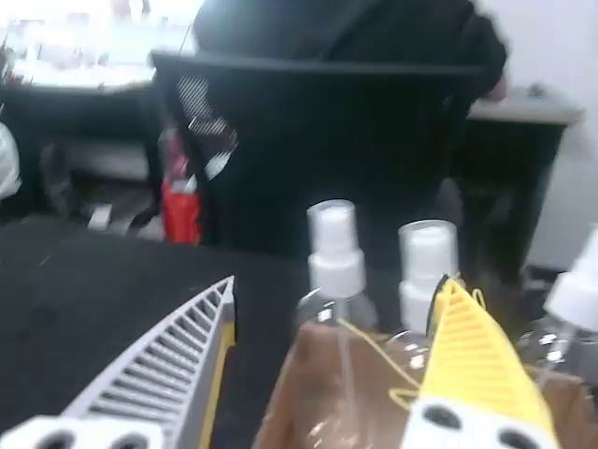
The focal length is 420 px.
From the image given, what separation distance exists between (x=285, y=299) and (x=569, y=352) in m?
0.299

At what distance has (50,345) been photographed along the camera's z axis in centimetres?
39.6

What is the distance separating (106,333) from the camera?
41.3 cm

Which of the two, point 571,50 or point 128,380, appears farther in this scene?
point 571,50

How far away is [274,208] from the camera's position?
2.232 ft

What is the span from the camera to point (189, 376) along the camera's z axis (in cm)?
9.1

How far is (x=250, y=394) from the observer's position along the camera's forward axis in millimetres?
334

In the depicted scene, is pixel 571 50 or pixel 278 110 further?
pixel 571 50

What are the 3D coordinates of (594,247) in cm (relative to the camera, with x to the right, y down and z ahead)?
(12.9, 0.9, 18.5)

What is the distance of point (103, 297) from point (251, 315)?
0.582ft

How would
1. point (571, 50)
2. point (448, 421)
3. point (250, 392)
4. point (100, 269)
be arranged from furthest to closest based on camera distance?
point (571, 50), point (100, 269), point (250, 392), point (448, 421)

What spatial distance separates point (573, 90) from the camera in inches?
55.70

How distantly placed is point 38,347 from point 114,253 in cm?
21.3

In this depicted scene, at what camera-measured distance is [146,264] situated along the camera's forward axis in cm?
55.7

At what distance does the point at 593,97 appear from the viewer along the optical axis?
1.403 m

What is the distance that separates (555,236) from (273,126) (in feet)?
4.706

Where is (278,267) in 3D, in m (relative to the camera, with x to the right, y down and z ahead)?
(-0.026, 0.053, 0.538)

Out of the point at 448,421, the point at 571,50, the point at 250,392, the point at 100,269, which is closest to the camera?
the point at 448,421

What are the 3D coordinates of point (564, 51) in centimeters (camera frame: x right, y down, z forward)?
(87.3, -57.3, 138.6)

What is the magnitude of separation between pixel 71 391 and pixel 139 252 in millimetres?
279

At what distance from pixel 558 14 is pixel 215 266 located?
1.446 m

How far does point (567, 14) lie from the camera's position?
4.430 ft

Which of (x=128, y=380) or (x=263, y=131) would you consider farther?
(x=263, y=131)
